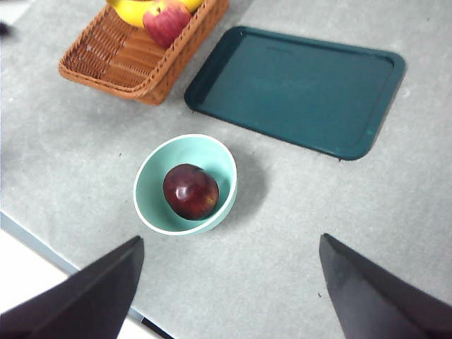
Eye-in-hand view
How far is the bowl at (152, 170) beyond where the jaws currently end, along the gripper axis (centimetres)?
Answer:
25.7 cm
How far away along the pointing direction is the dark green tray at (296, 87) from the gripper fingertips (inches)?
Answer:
13.1 in
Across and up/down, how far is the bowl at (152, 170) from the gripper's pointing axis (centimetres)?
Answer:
9.7 cm left, 7.1 cm down
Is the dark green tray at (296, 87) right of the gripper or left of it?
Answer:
right
